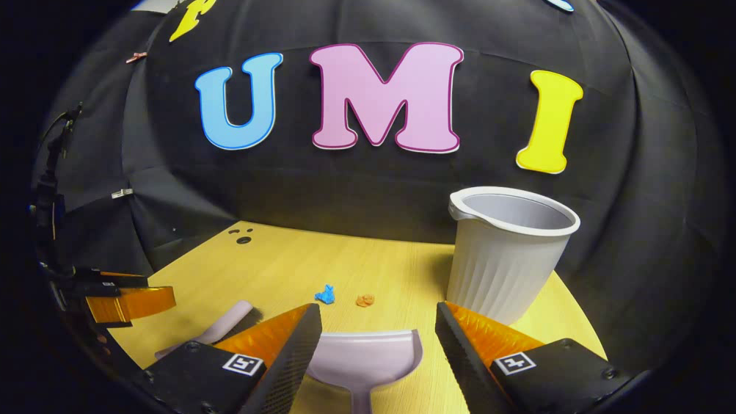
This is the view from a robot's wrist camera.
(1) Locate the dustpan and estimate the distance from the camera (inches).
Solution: (366, 365), 12.1 inches
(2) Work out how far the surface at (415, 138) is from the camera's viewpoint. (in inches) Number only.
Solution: 21.8
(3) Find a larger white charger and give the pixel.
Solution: no larger white charger visible
